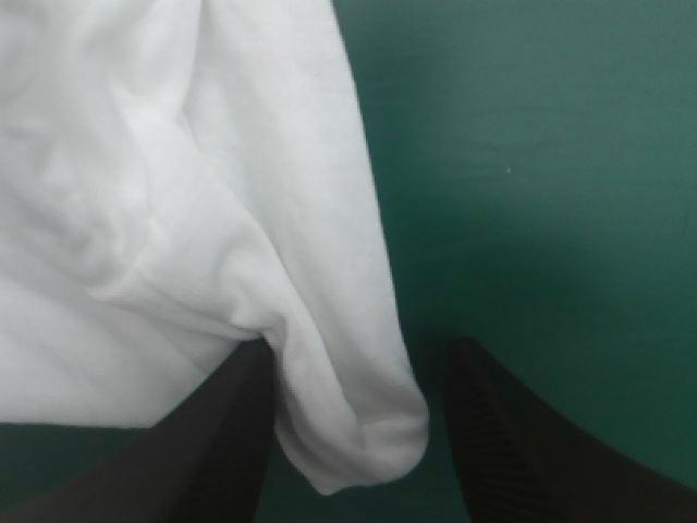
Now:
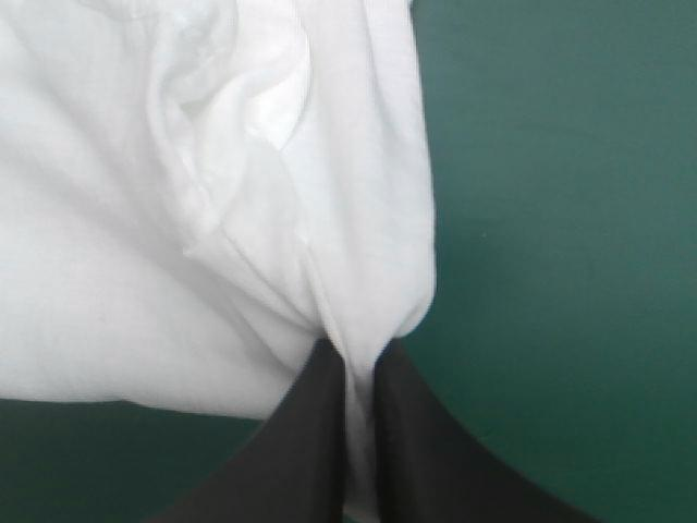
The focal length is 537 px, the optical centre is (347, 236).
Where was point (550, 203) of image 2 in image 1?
[631, 115]
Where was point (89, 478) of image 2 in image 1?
out of view
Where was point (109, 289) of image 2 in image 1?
out of view
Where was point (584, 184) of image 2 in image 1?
[691, 79]
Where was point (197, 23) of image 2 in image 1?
out of view
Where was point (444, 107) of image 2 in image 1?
out of view
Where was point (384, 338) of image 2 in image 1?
moved
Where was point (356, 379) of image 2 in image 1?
moved
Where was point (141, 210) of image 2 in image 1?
out of view
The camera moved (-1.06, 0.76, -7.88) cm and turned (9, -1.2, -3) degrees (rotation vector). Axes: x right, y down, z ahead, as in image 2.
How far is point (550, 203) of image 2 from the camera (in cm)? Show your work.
In image 1: (631, 115)
Lens distortion: small
With the camera's turn undone = (631, 115) rotated by (-9, 1.2, 3) degrees = (643, 215)
Disparity in x = 643 - 550 = 93 px
Pixels from centre = 643 - 347 = 296 px
Depth = (focal length * move right - pixels from centre * move ahead) / disparity = (537 * (-1.06) - 296 * (-7.88)) / 93 = (-569.22 - (-2332.48)) / 93 = 1763.26 / 93 = 19.0 cm
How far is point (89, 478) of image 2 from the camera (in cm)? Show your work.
In image 1: out of view, so can't triangulate
Depth: about 21.6 cm
